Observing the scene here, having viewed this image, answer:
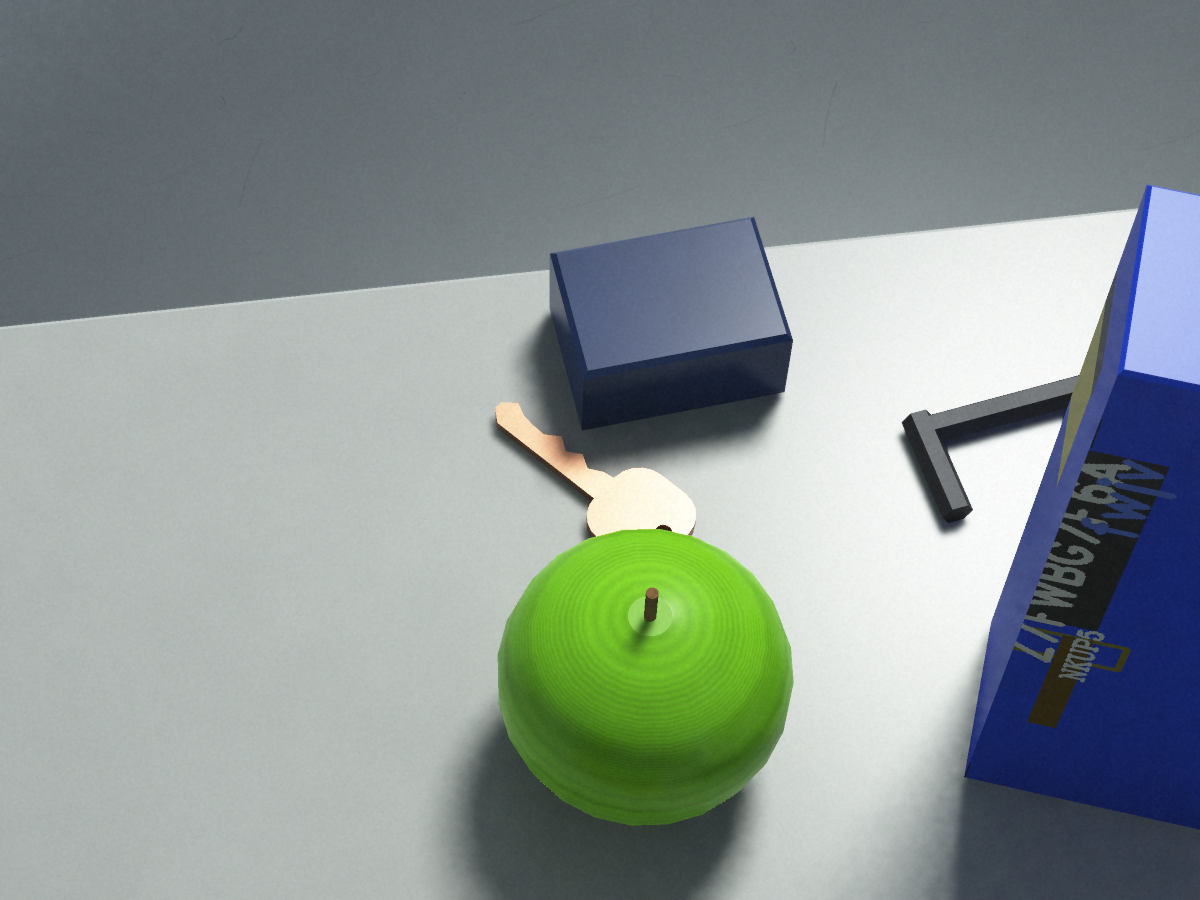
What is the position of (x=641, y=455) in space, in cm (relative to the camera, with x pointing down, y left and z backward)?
(0.1, -1.0, -58.5)

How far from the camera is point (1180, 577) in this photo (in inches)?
17.82

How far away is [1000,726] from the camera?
0.521 m

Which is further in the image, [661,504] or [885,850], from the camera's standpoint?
[661,504]

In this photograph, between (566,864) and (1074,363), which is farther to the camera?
(1074,363)

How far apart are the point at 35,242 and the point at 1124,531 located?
108.0cm

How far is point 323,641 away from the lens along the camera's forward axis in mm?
560

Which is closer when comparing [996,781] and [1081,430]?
[1081,430]

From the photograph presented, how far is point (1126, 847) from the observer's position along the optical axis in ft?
1.773

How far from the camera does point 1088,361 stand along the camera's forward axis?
460 mm

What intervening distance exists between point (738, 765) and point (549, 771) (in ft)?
0.124

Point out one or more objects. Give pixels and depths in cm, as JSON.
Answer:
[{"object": "hex key", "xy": [970, 421], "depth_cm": 58.5}, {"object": "block", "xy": [669, 323], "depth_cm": 57.3}]

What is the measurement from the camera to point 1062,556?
1.496ft

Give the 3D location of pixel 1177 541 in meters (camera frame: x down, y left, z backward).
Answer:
(0.016, -0.100, -0.442)

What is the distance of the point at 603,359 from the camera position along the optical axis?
568 mm

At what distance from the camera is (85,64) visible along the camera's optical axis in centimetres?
149.8

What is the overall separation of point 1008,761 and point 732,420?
0.106 metres

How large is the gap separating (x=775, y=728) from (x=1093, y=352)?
0.358ft
